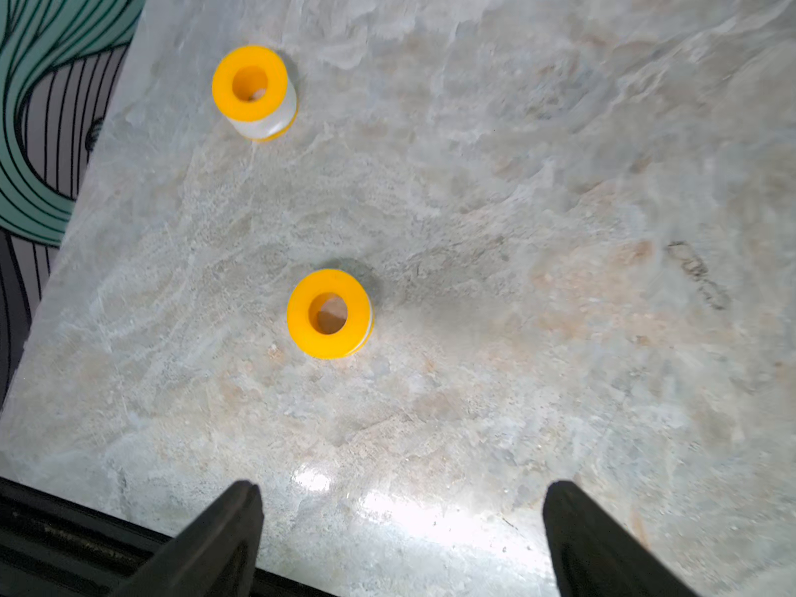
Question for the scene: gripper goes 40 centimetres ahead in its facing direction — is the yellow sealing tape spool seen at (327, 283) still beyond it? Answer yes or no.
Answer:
No
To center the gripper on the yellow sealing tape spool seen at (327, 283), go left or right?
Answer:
Left
